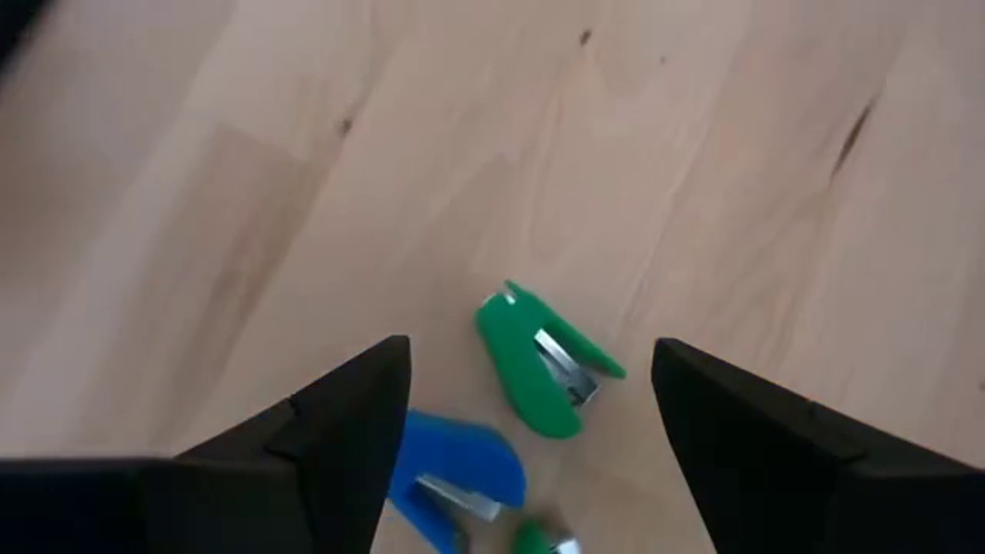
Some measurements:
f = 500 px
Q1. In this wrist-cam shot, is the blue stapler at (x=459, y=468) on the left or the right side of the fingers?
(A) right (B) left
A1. B

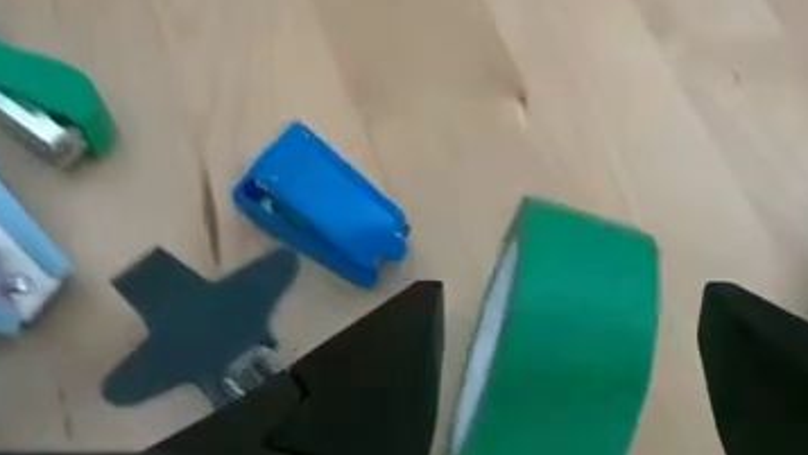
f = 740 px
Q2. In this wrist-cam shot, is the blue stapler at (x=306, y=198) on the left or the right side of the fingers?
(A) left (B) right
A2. A

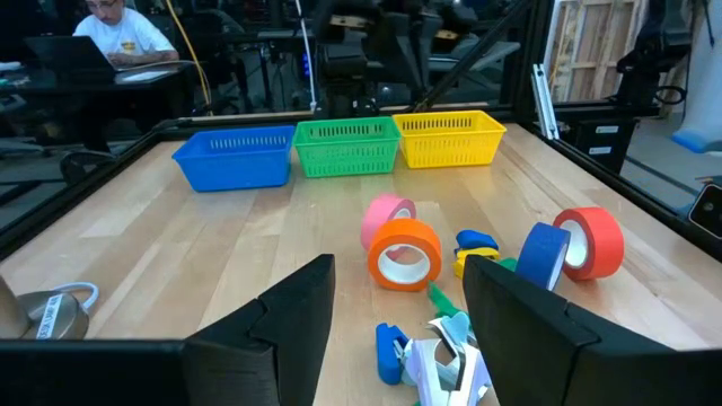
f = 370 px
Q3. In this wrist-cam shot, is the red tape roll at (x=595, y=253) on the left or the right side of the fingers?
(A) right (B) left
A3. A

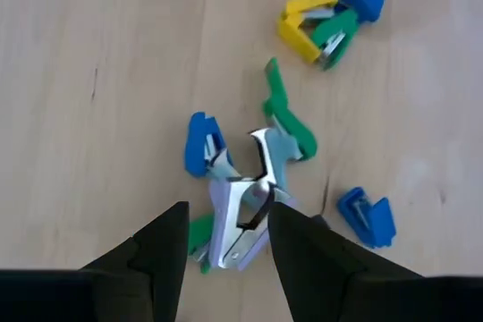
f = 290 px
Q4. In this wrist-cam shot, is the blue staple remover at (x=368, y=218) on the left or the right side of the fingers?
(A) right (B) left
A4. A

